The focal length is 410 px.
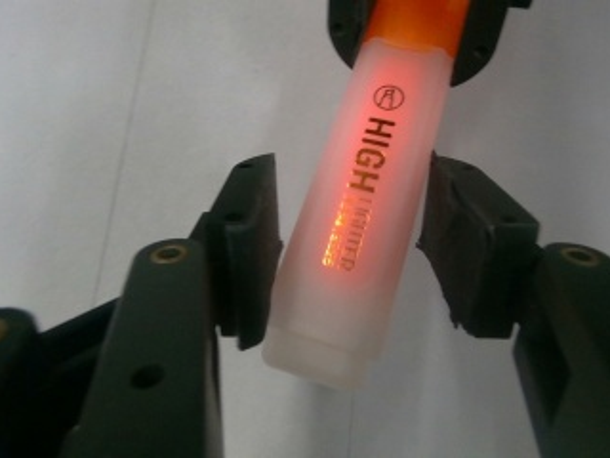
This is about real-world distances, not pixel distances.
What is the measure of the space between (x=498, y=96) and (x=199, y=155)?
0.107 meters

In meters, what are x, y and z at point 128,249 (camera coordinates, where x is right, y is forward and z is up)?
(-0.059, 0.141, -0.007)

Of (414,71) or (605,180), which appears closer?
(414,71)

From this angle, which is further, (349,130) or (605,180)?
(605,180)

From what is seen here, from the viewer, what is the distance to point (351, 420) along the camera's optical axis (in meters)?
0.122

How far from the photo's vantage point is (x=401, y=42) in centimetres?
7.4

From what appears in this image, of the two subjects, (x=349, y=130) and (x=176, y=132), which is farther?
(x=176, y=132)

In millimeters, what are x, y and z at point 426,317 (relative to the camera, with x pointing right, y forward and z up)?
(38, 127, -28)

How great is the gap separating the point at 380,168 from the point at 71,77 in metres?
0.140

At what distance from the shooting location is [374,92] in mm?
75

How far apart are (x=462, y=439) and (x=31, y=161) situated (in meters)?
0.171

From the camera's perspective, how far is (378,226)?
0.071 meters

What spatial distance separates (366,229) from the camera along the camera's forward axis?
7.1cm

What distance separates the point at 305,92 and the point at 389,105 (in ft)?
0.264

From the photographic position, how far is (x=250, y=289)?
0.068 meters

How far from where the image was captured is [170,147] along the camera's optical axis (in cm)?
14.8

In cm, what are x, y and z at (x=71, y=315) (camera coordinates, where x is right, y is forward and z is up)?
(-7.6, 13.7, -2.8)

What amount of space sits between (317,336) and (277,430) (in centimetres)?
7.0

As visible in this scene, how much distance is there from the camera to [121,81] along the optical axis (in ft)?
0.511

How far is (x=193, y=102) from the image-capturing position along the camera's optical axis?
5.95 inches

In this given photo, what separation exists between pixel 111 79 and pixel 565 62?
6.51 inches
